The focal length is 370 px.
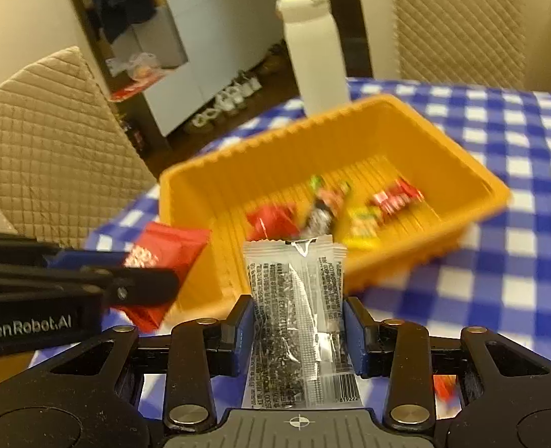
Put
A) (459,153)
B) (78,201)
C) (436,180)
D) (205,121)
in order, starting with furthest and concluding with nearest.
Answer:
(205,121) → (78,201) → (436,180) → (459,153)

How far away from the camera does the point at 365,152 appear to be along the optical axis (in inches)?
16.32

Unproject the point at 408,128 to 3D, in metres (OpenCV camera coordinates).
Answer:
(0.134, -0.096, 0.356)

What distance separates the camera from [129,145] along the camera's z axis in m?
0.964

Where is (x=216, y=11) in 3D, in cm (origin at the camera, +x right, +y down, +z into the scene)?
(-41.3, -140.5, 220.4)

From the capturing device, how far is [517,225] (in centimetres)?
29.6

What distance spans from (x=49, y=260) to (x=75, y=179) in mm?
821

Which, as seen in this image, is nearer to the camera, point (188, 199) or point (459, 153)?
point (459, 153)

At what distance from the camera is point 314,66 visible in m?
0.460

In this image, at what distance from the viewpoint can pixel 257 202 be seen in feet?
1.367

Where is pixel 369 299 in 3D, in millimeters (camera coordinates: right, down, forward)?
(74, 60, 290)

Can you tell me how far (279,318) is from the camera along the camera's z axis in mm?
137

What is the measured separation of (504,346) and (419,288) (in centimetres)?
22.1

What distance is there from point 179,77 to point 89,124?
1420mm

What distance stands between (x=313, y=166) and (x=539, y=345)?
29.0 cm

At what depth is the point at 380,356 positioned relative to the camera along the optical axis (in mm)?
92

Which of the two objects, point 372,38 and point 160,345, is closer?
point 160,345

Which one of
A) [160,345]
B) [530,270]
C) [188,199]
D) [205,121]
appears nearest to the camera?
[160,345]

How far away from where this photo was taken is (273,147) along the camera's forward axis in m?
0.396

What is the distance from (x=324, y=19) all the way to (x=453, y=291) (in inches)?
13.83

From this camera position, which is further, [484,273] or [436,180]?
[436,180]

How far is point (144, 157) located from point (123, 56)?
0.672m

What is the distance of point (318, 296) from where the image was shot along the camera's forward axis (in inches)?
5.50
